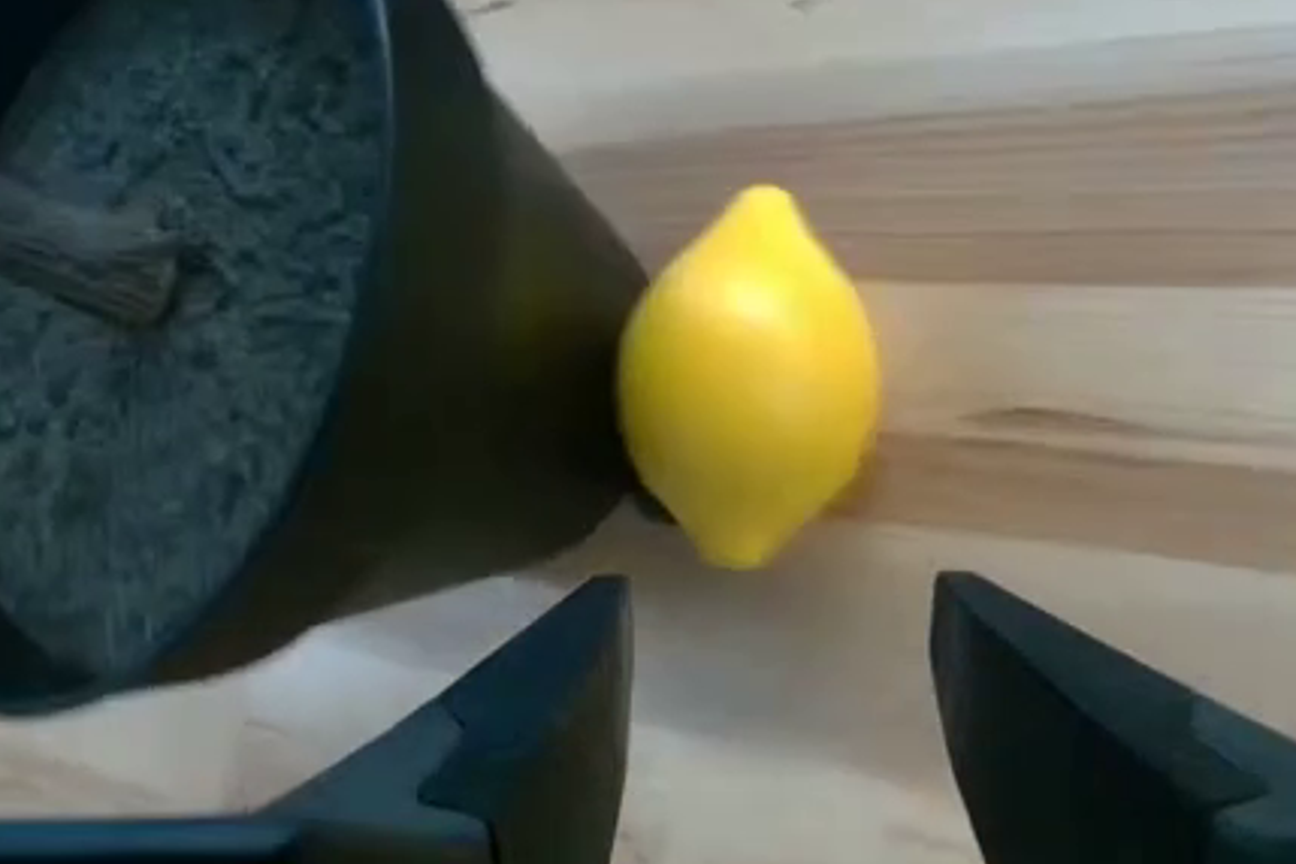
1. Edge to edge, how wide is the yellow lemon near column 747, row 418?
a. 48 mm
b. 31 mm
a
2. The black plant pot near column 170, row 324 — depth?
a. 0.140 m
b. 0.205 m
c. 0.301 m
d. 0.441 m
a
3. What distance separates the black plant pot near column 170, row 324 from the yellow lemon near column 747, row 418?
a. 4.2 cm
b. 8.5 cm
b
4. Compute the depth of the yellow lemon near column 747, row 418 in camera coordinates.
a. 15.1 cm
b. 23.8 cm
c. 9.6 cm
a
